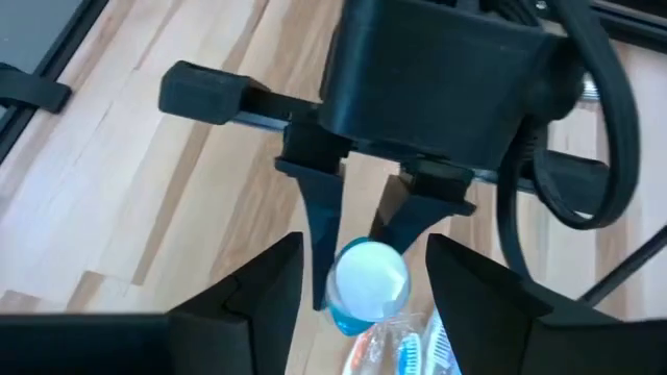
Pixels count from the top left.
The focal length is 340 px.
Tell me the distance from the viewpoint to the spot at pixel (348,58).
Looks like 7.5 cm.
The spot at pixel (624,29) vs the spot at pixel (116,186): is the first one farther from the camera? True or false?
True
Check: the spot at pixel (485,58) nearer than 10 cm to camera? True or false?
True
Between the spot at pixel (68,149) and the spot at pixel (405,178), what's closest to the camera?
It's the spot at pixel (405,178).
